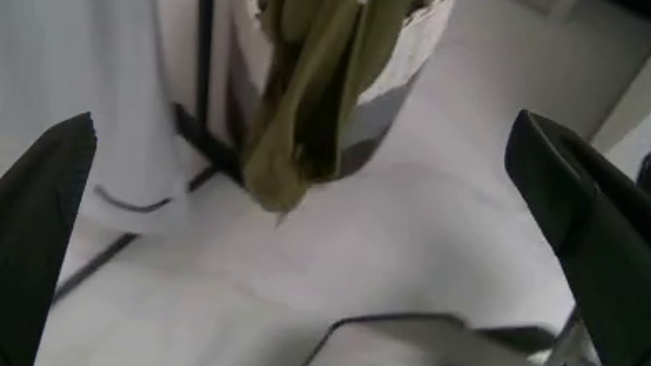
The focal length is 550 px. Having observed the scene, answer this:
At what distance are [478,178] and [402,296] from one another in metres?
0.31

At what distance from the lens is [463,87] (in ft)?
4.06

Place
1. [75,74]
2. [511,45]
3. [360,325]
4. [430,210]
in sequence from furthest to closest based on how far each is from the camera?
[511,45]
[430,210]
[360,325]
[75,74]

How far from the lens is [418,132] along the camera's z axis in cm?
114.3

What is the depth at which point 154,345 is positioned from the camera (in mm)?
818

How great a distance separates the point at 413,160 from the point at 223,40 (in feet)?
1.56

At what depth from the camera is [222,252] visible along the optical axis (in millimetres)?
919

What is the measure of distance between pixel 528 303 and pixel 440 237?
0.18 m

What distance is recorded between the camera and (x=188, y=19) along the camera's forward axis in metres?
1.14

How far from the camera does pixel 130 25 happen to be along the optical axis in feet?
1.27

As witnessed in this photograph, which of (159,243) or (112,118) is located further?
(159,243)

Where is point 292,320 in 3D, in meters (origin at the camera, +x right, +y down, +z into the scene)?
(-0.057, 0.221, 0.889)

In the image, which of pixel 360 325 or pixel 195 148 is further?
pixel 195 148

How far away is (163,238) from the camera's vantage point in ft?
2.98

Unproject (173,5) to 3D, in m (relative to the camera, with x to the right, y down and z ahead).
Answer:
(-0.341, -0.399, 1.157)

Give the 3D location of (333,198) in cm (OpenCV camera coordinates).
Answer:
(1.1, 2.8, 101.9)

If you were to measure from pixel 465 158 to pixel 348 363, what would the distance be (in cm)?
62.7

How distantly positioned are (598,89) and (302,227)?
0.83 m

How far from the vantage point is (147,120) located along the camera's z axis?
494 mm

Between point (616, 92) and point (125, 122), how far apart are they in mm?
1225

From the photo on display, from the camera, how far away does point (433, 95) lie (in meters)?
1.21

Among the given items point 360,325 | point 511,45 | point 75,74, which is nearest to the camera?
point 75,74

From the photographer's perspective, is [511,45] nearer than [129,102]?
No
